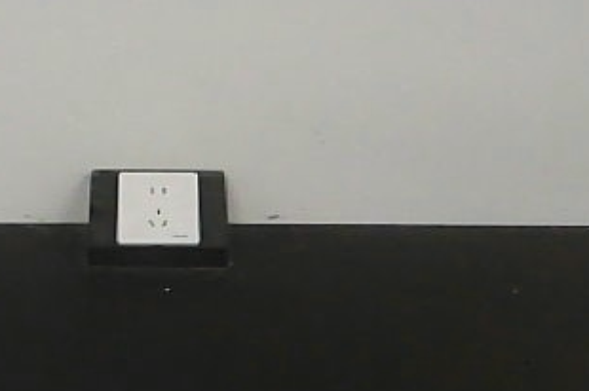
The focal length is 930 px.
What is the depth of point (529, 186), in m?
1.05
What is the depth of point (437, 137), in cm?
101.2
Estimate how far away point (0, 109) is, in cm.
99.7
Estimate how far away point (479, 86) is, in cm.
98.7
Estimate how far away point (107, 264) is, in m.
0.96
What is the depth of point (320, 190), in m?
1.03
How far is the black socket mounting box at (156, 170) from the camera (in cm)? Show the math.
Actual size ≈ 15.0 cm
Edge pixels: (88, 171), (225, 169)
Size in the image = √((225 − 88)² + (171 − 169)²) = 137 px
Distance = focal length × actual size ÷ size in the image = 930 × 15.0 ÷ 137 = 101.8 cm
